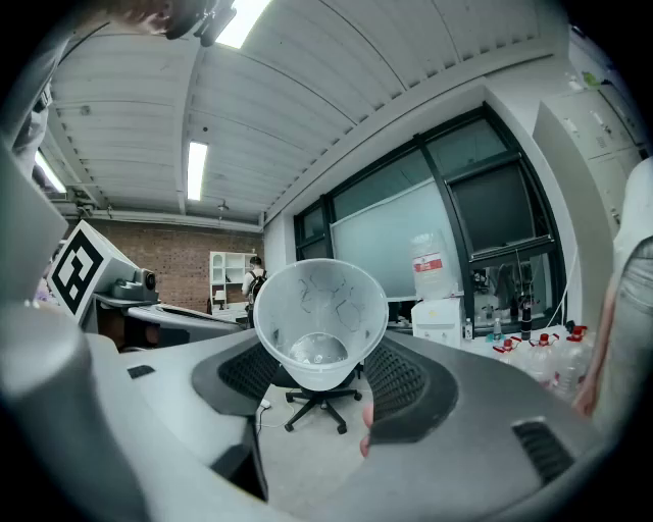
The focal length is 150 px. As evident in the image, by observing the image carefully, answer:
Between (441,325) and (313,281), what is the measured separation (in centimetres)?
106.5

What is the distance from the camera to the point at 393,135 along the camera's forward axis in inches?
55.69

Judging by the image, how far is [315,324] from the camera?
0.344 ft

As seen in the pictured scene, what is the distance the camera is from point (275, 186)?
2573 mm

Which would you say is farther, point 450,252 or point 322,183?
point 322,183

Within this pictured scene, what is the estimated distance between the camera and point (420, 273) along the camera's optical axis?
35.73 inches

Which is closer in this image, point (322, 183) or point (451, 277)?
point (451, 277)

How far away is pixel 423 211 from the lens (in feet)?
4.77

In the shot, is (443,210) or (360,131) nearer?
(443,210)

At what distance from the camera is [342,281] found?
0.10 metres

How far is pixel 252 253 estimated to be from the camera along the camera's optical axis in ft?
11.10

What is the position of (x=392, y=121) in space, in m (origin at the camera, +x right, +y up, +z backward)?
(0.751, 1.498, -1.308)

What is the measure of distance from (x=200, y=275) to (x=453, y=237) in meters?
4.01

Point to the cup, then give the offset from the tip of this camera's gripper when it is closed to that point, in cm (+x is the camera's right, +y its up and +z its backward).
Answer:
(318, 316), offset (0.3, 1.1, 0.3)

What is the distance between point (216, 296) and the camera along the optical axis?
8.426ft

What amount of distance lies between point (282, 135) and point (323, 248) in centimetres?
177.9

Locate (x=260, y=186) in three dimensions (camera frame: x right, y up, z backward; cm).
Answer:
(-114.1, 124.7, -248.6)

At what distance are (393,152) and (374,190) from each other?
0.56 meters
